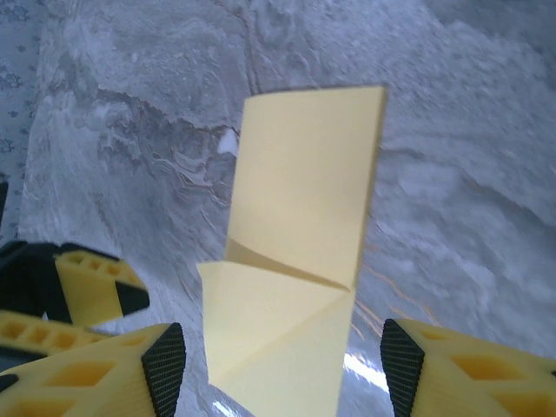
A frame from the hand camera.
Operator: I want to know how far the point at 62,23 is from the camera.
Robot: 48.8 centimeters
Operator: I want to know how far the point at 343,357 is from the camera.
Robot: 16.6 centimeters
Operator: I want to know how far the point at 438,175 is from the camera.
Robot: 14.1 centimeters
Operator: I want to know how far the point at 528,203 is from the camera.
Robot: 12.1 centimeters
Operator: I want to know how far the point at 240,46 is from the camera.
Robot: 22.8 centimeters
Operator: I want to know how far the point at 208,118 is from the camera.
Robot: 24.7 centimeters
